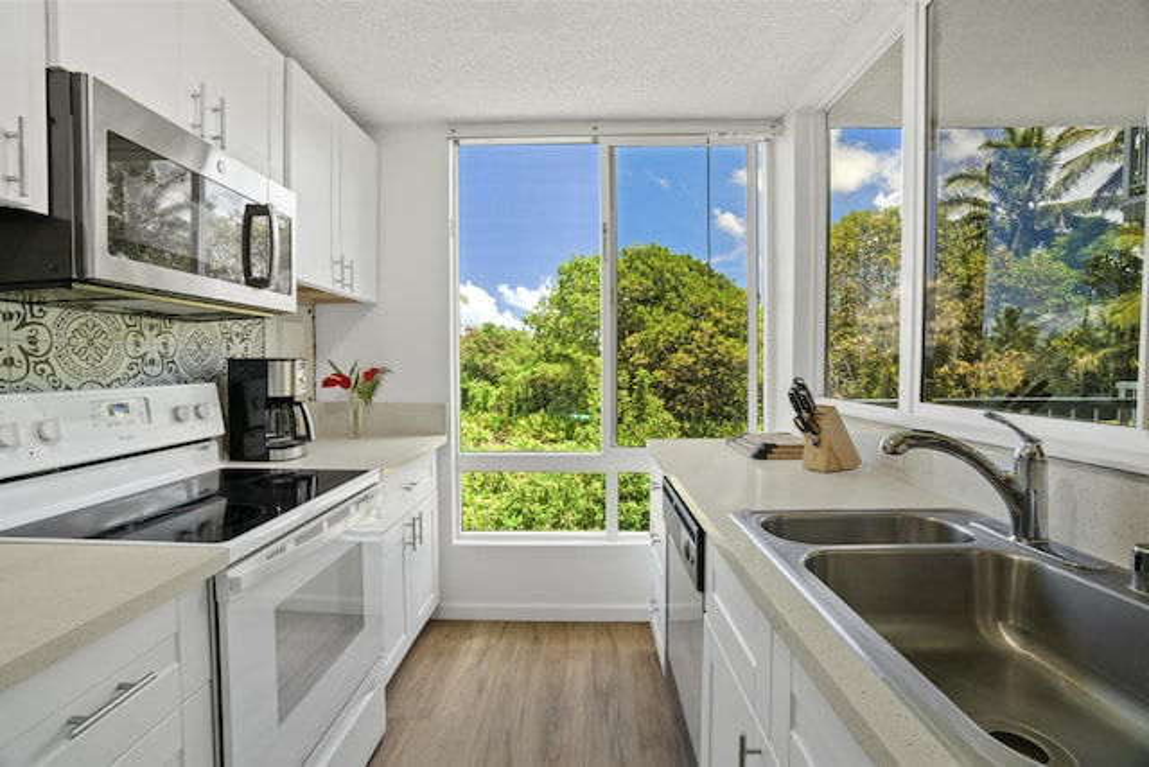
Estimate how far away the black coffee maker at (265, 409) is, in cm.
194.8
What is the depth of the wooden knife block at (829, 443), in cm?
177.0
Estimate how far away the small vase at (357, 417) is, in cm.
268.9
